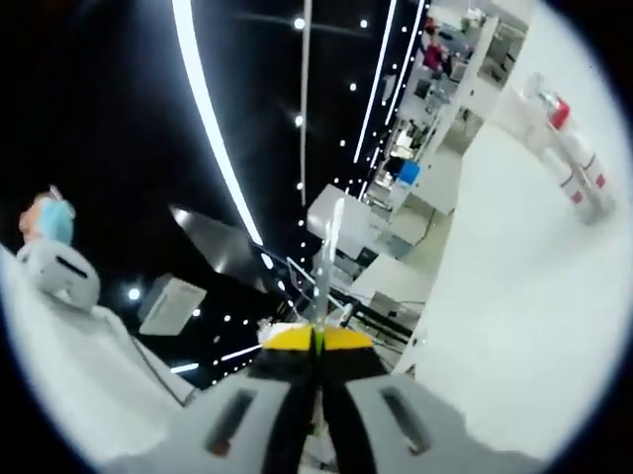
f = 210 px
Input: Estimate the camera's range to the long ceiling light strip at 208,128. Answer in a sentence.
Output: By my estimate, the long ceiling light strip at 208,128 is 1.45 metres from the camera.
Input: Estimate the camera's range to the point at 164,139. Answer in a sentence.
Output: By my estimate, the point at 164,139 is 1.42 metres from the camera.
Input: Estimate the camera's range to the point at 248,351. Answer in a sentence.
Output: By my estimate, the point at 248,351 is 4.59 metres from the camera.
